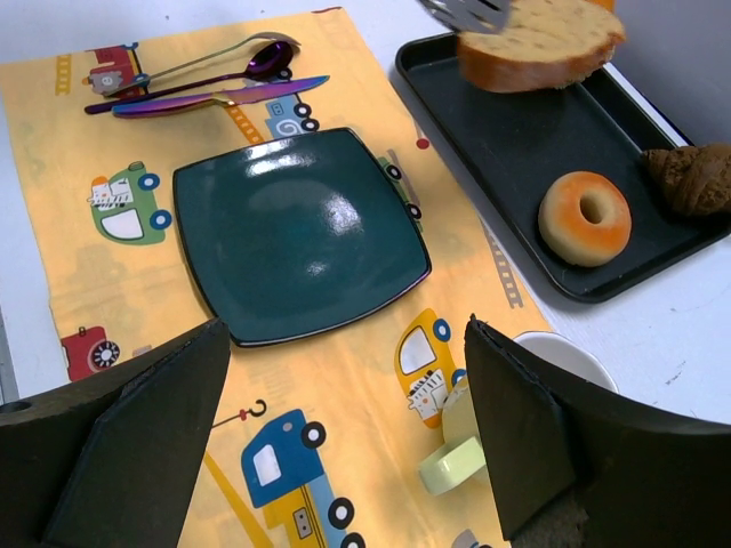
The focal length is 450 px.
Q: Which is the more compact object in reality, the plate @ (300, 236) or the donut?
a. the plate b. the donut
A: b
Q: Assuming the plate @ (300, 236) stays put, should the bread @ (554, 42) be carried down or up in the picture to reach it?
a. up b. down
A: b
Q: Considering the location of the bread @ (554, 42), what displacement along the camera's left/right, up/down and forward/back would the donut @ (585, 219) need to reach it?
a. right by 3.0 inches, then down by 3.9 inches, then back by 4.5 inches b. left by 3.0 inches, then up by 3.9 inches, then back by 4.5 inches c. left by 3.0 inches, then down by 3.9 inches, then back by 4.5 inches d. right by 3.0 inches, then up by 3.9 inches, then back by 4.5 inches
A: b
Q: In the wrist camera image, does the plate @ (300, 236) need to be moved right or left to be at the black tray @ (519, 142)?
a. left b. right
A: b
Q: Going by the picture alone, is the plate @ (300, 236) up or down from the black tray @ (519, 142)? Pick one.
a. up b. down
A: b
